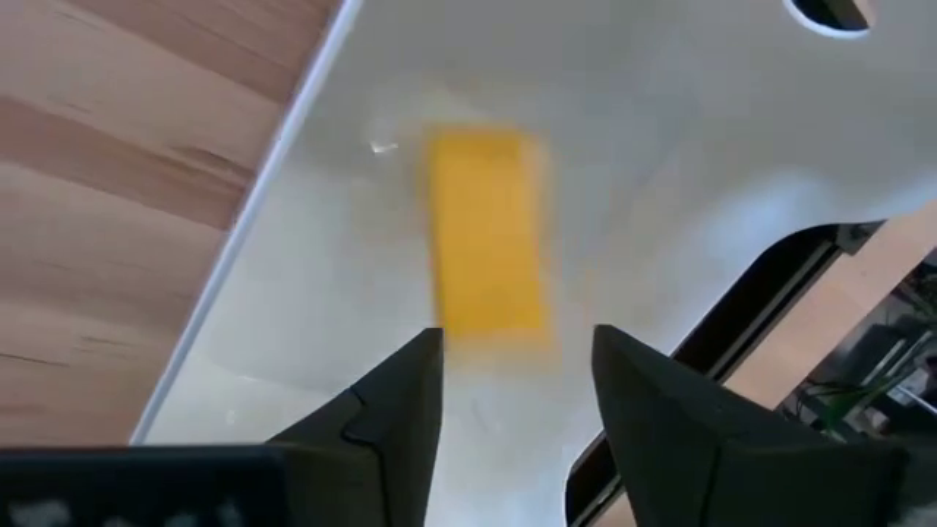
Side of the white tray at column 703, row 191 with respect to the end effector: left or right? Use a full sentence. The white tray at column 703, row 191 is positioned to the gripper's right.
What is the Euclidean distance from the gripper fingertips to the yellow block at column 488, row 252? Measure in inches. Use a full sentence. From the end effector fingertips to the yellow block at column 488, row 252 it is 2.1 inches.
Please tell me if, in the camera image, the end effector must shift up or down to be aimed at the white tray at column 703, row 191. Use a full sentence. Pointing the TCP at the white tray at column 703, row 191 means moving it in the image up.
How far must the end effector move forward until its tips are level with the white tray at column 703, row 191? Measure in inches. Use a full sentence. The approach depth from the fingertips to the white tray at column 703, row 191 is about 3.0 inches.
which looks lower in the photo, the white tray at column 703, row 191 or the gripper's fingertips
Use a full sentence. In the photo, the gripper's fingertips appear lower than the white tray at column 703, row 191.
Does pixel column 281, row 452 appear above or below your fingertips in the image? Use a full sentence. In the image, pixel column 281, row 452 is below the fingertips.
